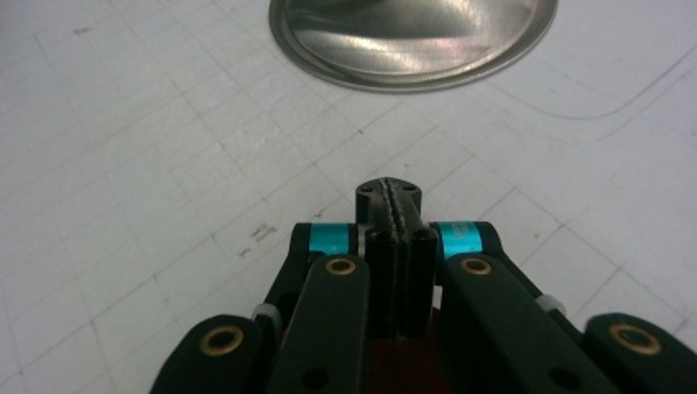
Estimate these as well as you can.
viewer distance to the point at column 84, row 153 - 16.0 cm
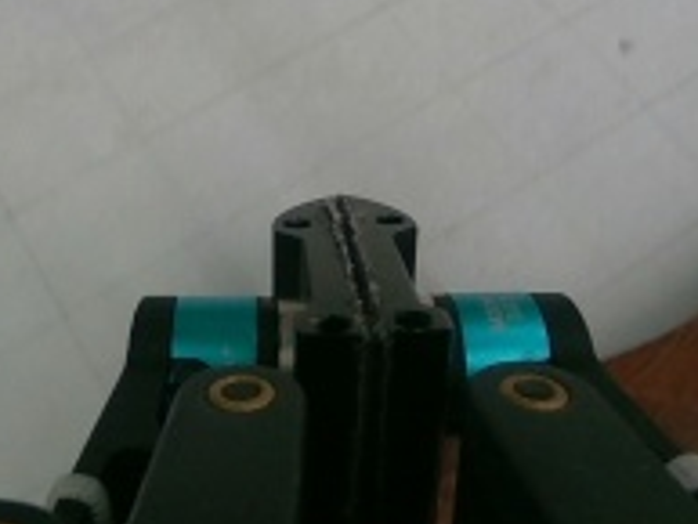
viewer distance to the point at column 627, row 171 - 12.6 cm
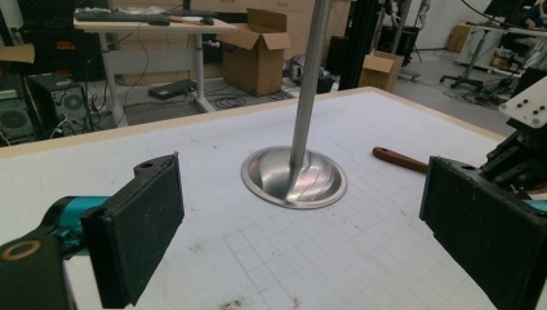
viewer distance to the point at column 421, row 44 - 451.0 cm
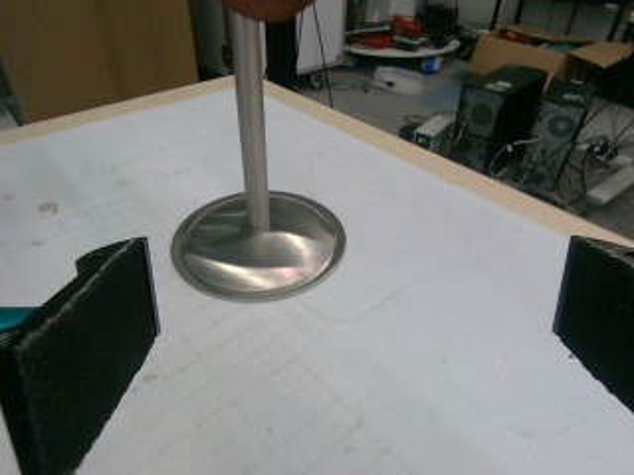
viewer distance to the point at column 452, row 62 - 299.9 cm
